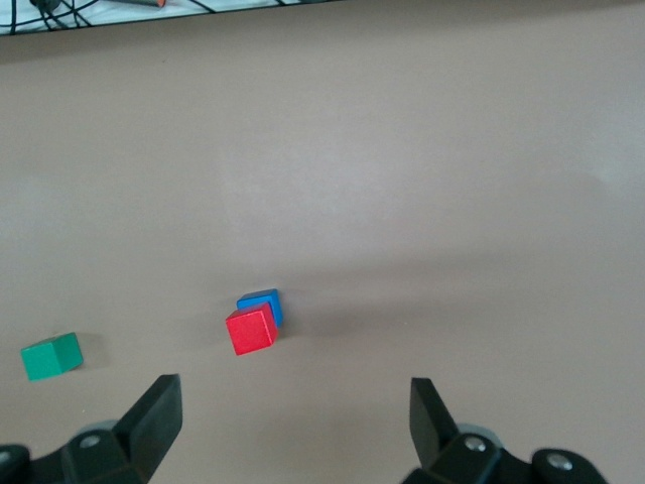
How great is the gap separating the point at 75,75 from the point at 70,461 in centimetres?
63.6

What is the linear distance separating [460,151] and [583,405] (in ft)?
1.386

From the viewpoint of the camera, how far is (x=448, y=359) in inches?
22.88

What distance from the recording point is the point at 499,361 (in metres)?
0.579

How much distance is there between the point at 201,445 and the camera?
60.3 centimetres

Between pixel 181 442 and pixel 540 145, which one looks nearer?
pixel 540 145

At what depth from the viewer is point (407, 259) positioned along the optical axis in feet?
1.878

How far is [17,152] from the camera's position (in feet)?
1.900

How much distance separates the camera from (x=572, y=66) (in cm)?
54.6

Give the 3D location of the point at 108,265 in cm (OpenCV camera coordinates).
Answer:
(-32.8, 3.3, 58.7)

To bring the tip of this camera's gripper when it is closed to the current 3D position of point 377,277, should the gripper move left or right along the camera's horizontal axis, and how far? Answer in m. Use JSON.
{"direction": "right", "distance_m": 0.088}

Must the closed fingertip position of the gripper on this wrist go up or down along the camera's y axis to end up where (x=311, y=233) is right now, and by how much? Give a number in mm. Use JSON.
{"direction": "up", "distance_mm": 75}

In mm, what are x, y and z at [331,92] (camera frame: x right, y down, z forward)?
(8, -217, 559)

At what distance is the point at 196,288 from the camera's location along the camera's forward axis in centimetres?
58.6

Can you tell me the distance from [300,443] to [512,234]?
0.447 metres

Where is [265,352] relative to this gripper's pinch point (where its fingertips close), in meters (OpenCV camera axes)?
(-0.079, 0.105, 0.425)

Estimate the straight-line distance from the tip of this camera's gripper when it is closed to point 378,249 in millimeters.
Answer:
422

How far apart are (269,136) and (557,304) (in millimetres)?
489

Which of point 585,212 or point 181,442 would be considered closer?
point 585,212

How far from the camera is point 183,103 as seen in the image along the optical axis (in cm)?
56.6

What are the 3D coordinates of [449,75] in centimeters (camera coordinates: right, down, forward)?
(17.8, -24.0, 55.2)

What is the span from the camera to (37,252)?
0.589 m

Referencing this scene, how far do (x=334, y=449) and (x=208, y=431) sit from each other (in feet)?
0.646

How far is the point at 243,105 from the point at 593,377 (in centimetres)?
65.5
